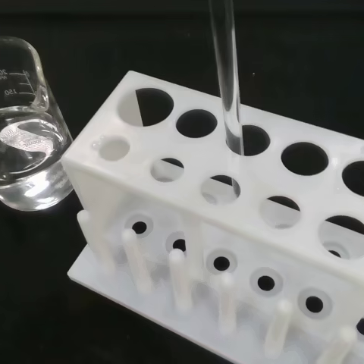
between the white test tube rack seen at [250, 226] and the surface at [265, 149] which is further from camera the surface at [265, 149]
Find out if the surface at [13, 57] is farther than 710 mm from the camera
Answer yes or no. no
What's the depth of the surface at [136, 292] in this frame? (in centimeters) 27.6 cm
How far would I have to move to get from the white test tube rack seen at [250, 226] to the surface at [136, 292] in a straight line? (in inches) 4.1 in
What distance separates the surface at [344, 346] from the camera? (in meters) 0.200 m
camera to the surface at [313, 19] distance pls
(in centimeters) 40.9 cm
